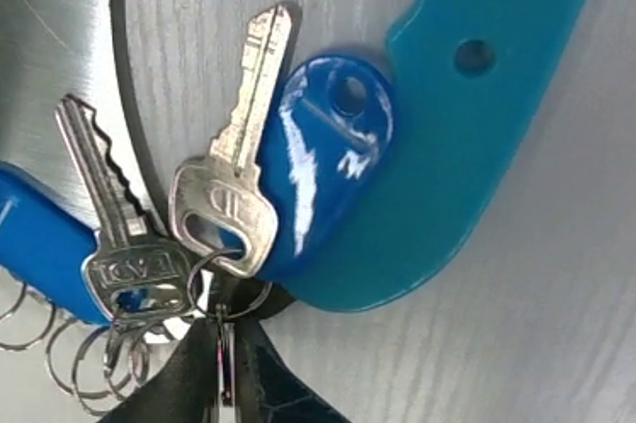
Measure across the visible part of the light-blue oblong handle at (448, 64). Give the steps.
Actual size ≈ 2.5 cm
Edges: (389, 43), (539, 98)
Size in the image = √((539 − 389)² + (98 − 43)²) = 160 px
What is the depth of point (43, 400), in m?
0.189
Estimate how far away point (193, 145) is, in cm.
12.8
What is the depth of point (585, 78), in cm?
10.3
